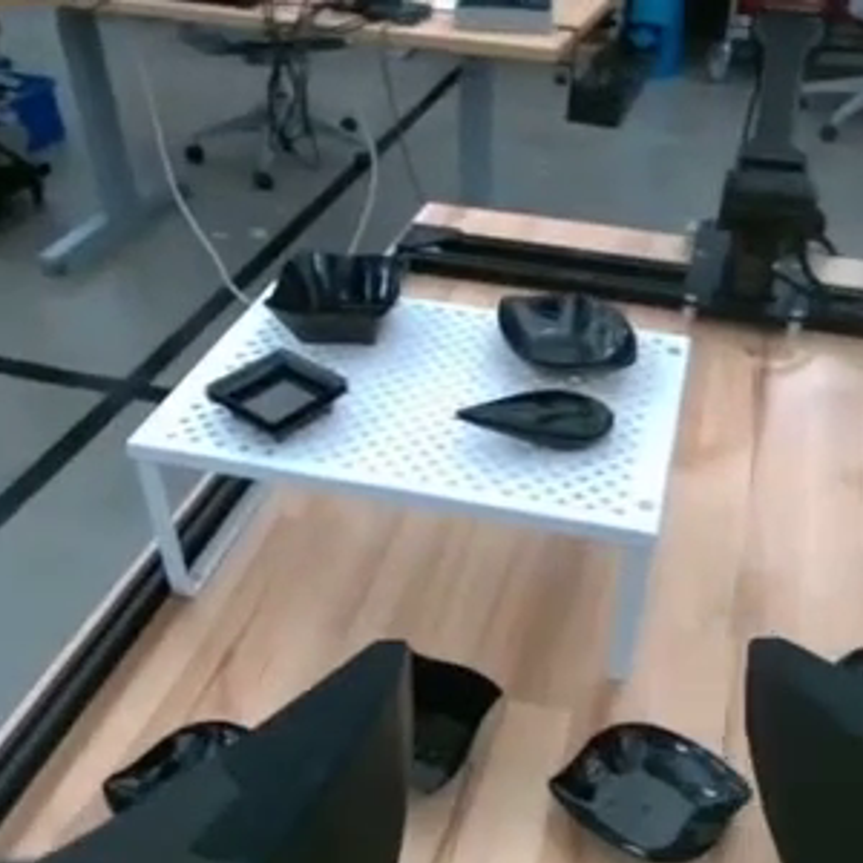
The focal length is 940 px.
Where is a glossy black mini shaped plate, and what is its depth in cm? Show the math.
Pixel: (651, 792)
Edge pixels: (588, 744), (715, 839)
Apparent size = sqrt((715 - 588)**2 + (839 - 744)**2) = 159 px
Real size ~ 8.4 cm
Depth = focal length * real size / apparent size = 940 * 8.4 / 159 = 49.7 cm
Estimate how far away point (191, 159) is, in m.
3.32
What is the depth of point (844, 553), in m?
0.69
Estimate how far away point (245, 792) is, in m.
0.07
